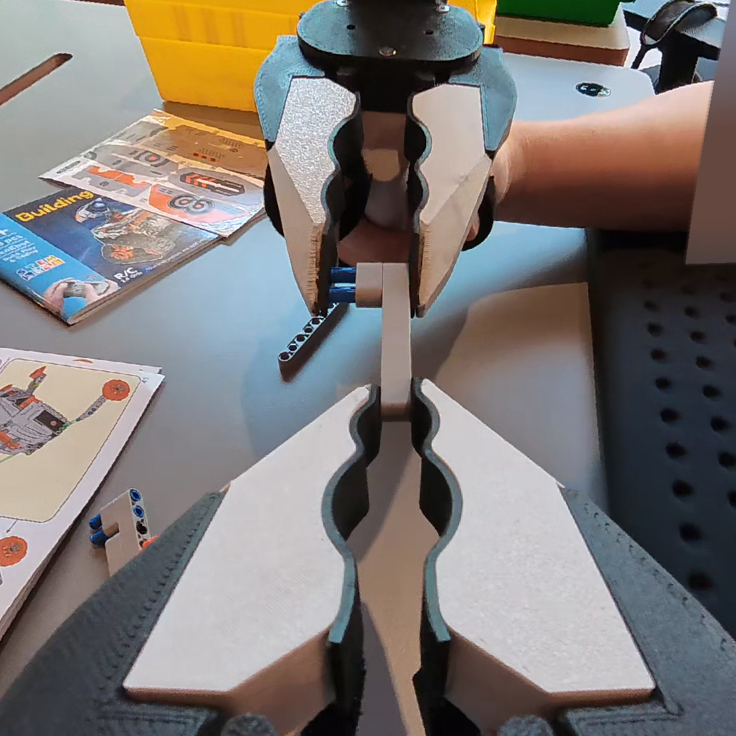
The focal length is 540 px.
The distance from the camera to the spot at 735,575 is 19 cm.
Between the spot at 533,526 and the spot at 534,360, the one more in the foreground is the spot at 533,526.
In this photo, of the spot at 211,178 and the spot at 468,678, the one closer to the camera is the spot at 468,678.
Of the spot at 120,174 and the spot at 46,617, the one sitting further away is the spot at 120,174.
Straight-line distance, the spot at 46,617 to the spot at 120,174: 34 cm.
